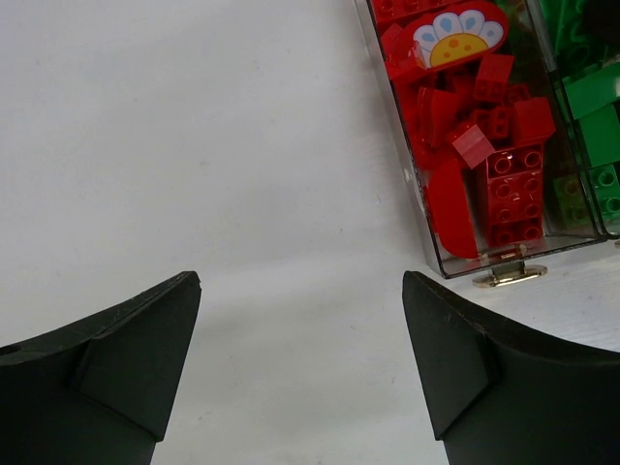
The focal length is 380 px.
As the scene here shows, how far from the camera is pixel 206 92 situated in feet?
0.94

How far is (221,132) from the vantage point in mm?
284

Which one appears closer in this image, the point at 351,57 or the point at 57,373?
the point at 57,373

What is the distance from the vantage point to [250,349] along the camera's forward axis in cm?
28.2

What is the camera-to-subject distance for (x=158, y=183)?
293mm

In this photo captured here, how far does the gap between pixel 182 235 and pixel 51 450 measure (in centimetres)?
22.9

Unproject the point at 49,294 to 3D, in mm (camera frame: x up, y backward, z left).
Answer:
(-47, -312, 219)

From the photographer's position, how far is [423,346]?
0.12 metres

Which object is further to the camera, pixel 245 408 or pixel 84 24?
pixel 84 24

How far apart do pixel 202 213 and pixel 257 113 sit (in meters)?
0.09

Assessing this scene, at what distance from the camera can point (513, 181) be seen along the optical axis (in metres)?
0.22

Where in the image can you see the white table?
[194,145]

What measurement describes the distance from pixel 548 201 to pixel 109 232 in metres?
0.32

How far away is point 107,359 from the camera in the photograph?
85 mm

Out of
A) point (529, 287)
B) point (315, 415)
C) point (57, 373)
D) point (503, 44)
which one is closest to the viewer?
point (57, 373)

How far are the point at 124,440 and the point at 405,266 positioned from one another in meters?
0.20

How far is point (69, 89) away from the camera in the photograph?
307mm

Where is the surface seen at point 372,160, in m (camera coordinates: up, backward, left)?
(0.054, -0.265, -0.042)
